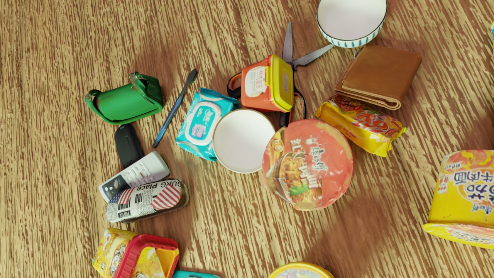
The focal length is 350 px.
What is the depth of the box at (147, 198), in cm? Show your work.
Endpoints: (105, 212), (188, 189)
Physical size ≈ 16.3 cm
Size in pixels = sqrt((188 - 105)^2 + (212 - 189)^2) = 86 px
Depth = focal length * physical size / size in pixels = 350 * 16.3 / 86 = 66.3 cm
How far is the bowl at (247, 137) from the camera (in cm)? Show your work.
Endpoints: (244, 108), (244, 173)
Physical size ≈ 11.7 cm
Size in pixels = 173 - 108 = 65 px
Depth = focal length * physical size / size in pixels = 350 * 11.7 / 65 = 63.0 cm
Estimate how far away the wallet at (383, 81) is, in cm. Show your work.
Endpoints: (346, 67), (409, 86)
Physical size ≈ 10.9 cm
Size in pixels = sqrt((409 - 346)^2 + (86 - 67)^2) = 66 px
Depth = focal length * physical size / size in pixels = 350 * 10.9 / 66 = 57.8 cm
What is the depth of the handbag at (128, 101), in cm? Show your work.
Endpoints: (88, 107), (159, 82)
Physical size ≈ 15.4 cm
Size in pixels = sqrt((159 - 88)^2 + (107 - 82)^2) = 75 px
Depth = focal length * physical size / size in pixels = 350 * 15.4 / 75 = 71.9 cm
